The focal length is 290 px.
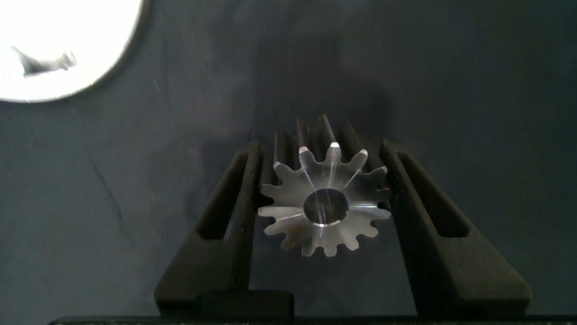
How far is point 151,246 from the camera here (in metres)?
0.184

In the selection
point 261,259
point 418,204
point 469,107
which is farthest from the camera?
point 261,259

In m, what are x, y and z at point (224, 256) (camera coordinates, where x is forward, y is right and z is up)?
(0.072, -0.017, -0.023)

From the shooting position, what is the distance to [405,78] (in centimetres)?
14.8

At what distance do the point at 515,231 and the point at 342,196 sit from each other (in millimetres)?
156

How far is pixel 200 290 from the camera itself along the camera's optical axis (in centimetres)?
6.5

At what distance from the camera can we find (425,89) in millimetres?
150

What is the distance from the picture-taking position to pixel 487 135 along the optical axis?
16.1 cm

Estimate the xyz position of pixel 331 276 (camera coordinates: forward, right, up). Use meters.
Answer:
(0.197, 0.026, -0.077)

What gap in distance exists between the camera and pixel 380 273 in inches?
7.77

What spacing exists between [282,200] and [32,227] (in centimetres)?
17.5

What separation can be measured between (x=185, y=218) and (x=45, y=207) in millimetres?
81

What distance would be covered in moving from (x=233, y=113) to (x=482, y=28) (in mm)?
129

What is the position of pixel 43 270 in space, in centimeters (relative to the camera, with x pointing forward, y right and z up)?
(18.9, -16.2, -7.0)

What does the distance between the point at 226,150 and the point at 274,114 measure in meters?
0.033

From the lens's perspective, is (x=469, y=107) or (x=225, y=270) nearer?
(x=225, y=270)

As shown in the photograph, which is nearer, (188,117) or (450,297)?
(450,297)

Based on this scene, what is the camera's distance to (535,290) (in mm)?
208

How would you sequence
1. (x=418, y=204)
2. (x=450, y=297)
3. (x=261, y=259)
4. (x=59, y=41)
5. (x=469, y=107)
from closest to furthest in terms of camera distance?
(x=450, y=297) → (x=418, y=204) → (x=59, y=41) → (x=469, y=107) → (x=261, y=259)

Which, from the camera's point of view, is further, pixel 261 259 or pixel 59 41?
pixel 261 259

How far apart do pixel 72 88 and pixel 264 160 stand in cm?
10.2

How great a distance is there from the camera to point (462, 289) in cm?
6.3

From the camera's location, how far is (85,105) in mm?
149
